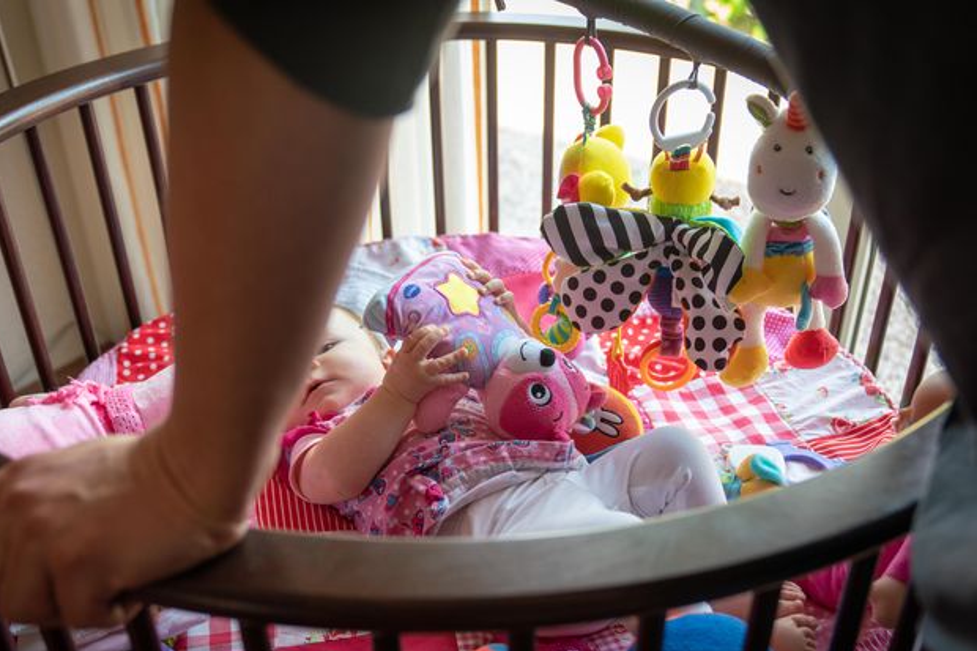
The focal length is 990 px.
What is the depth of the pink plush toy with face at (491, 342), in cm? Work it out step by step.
Opposite edges: (400, 276), (566, 439)
True size ≈ 27.5 cm
Size in the image = √((566 − 400)² + (439 − 276)²) = 233 px
Distance = focal length × true size / size in the image = 990 × 27.5 / 233 = 116.8 cm
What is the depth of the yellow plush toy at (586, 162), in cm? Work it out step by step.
Opposite edges: (612, 124), (612, 206)
True size ≈ 9.2 cm
Size in the image = 206 − 124 = 82 px
Distance = focal length × true size / size in the image = 990 × 9.2 / 82 = 111.1 cm
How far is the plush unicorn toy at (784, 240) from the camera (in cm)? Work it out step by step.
Opposite edges: (792, 94), (766, 371)
True size ≈ 26.3 cm
Size in the image = √((792 − 766)² + (371 − 94)²) = 278 px
Distance = focal length × true size / size in the image = 990 × 26.3 / 278 = 93.7 cm
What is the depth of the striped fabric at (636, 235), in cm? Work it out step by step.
Opposite edges: (541, 227), (743, 264)
True size ≈ 20.6 cm
Size in the image = √((743 − 541)² + (264 − 227)²) = 205 px
Distance = focal length × true size / size in the image = 990 × 20.6 / 205 = 99.5 cm
